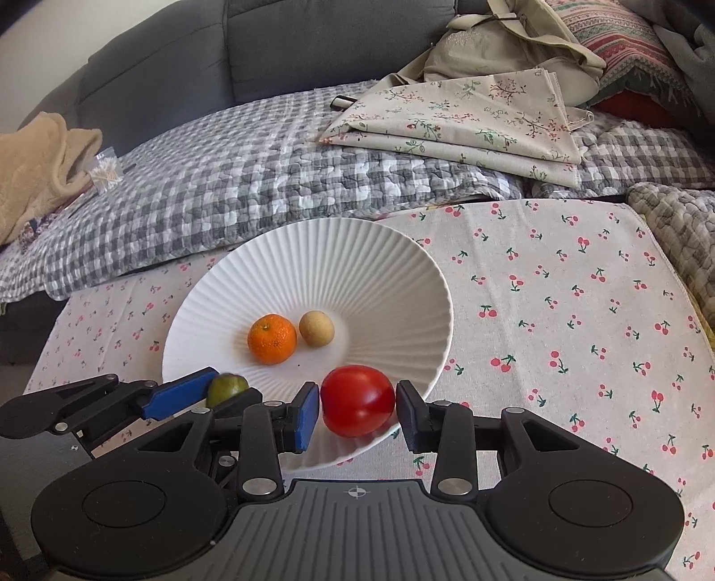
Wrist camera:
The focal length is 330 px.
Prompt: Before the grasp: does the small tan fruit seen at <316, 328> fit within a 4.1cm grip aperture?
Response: Yep

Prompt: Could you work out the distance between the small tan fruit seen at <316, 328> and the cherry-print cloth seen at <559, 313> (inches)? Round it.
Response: 7in

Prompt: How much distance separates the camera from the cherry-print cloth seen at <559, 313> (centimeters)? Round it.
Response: 23cm

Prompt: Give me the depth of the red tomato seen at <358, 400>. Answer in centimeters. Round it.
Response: 13cm

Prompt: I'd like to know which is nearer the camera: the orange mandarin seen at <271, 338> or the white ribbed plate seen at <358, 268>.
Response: The orange mandarin

